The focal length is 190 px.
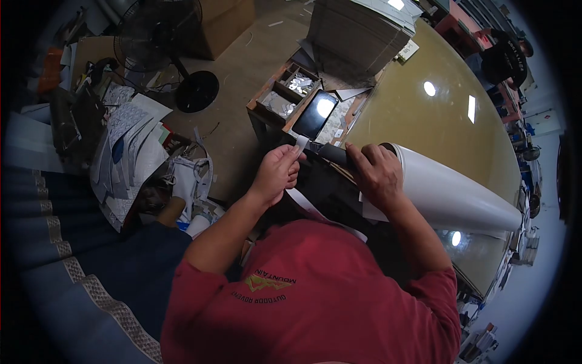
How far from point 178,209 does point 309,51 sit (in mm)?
1275

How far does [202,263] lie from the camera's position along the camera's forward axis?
0.975ft

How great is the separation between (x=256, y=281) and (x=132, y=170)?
68.2 cm

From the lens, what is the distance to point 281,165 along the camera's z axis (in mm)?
318

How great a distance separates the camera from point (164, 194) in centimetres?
119.3

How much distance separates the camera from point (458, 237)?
2.012m

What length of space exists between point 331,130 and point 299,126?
95mm

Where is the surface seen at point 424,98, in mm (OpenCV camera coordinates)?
(539, -312, 535)

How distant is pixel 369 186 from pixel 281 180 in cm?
14.9

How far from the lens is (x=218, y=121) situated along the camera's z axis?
1393 mm

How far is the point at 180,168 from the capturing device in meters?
1.267

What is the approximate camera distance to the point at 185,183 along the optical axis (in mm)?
1277

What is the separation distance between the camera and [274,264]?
0.269 m

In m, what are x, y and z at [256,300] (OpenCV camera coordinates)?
(-0.040, 0.155, 0.195)

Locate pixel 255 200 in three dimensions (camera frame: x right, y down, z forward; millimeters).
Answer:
(-57, 40, 320)

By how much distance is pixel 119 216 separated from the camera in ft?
1.884
